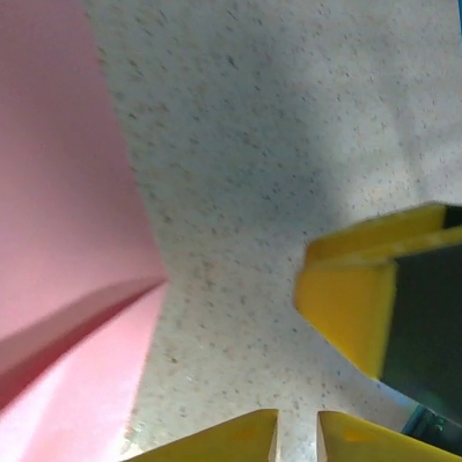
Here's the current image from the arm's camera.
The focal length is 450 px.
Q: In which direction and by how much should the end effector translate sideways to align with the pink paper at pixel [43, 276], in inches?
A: Left by 3.3 in
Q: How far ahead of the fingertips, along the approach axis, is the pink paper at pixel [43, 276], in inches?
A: Around 2.4 in
